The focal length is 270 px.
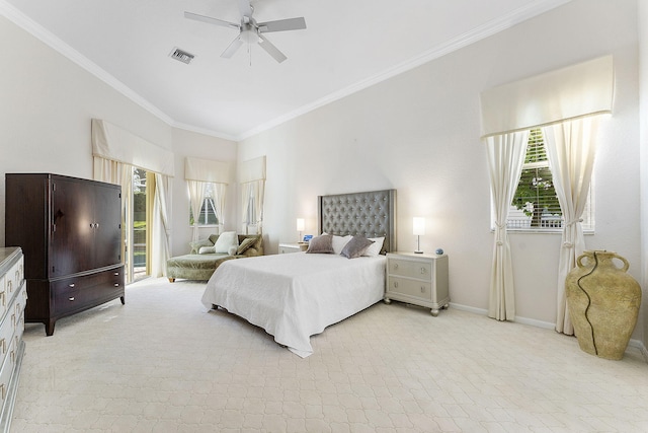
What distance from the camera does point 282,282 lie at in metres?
2.69

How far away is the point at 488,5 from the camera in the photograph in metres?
2.87

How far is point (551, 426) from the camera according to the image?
1549 mm

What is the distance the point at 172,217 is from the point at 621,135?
708 centimetres

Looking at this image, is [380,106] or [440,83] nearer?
[440,83]

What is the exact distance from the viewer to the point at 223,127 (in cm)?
649

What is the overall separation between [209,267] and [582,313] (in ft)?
16.6

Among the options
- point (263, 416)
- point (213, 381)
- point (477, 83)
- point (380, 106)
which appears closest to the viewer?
point (263, 416)

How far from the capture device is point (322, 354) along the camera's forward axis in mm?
2420

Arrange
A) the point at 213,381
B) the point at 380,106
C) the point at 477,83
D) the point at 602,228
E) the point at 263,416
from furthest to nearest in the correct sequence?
the point at 380,106 → the point at 477,83 → the point at 602,228 → the point at 213,381 → the point at 263,416

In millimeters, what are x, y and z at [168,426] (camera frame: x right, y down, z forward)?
(-897, 1210, 1567)

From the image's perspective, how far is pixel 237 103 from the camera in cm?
521

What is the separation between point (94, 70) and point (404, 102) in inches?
178

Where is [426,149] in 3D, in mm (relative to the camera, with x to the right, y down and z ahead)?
(1434, -932, 3787)

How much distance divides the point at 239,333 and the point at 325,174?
10.4ft

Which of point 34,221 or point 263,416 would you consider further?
point 34,221

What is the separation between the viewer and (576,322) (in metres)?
2.42

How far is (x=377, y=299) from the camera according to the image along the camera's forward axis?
3.63m

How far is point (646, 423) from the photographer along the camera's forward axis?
1.56 metres

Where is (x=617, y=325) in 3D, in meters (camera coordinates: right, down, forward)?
(2.37, 0.88, 2.19)

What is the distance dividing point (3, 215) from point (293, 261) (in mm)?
3152

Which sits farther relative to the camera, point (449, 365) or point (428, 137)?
point (428, 137)

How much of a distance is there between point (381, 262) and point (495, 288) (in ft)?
4.43
